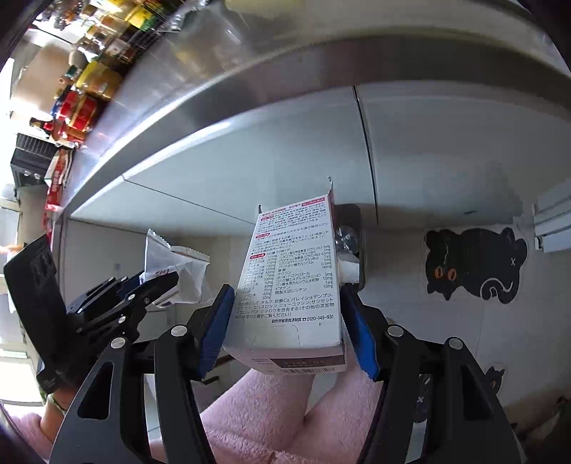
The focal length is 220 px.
The distance from the camera to the surface at (120, 189) is thirty-five centimetres.
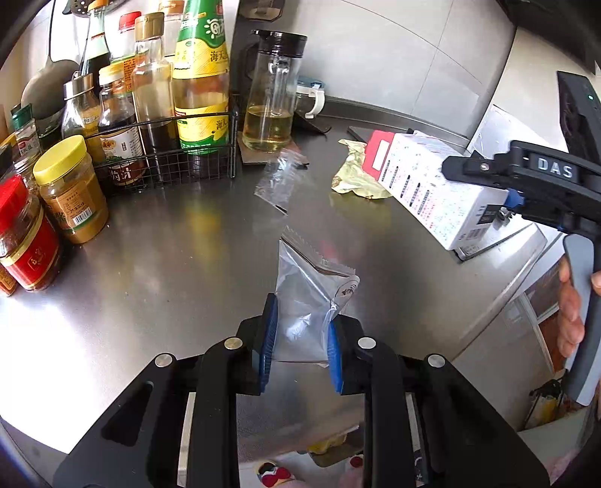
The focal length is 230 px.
The distance from the camera to the surface at (419, 395) is five centimetres.
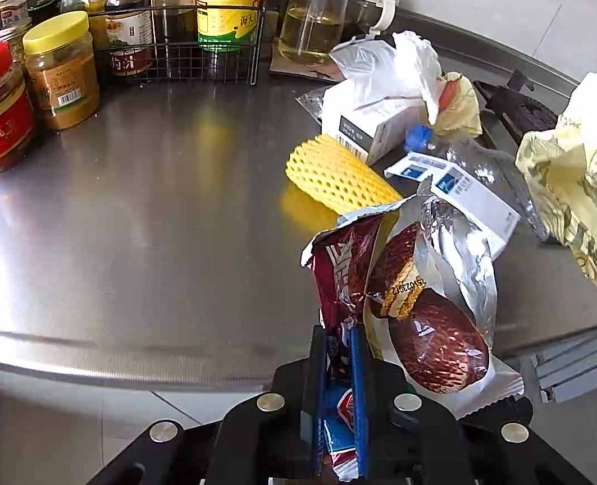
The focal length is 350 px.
The distance from the camera to the surface at (170, 41) is thirty-one centimetres.
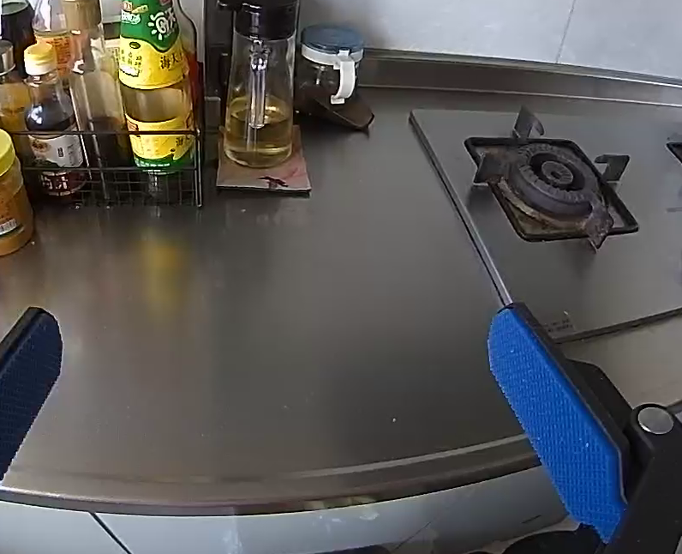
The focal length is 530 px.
The distance from the camera to the surface at (56, 135) is forty-three centimetres.
